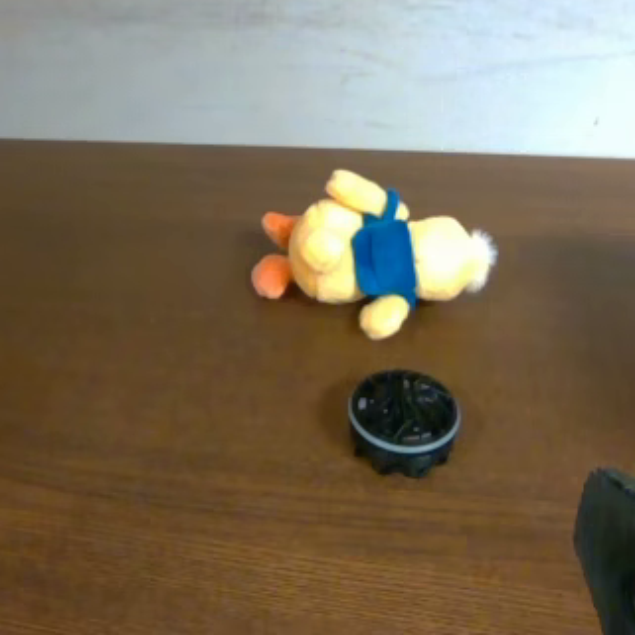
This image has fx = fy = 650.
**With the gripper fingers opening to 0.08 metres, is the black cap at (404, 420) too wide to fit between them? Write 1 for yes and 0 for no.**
0

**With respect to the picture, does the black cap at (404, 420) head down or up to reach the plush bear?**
Up

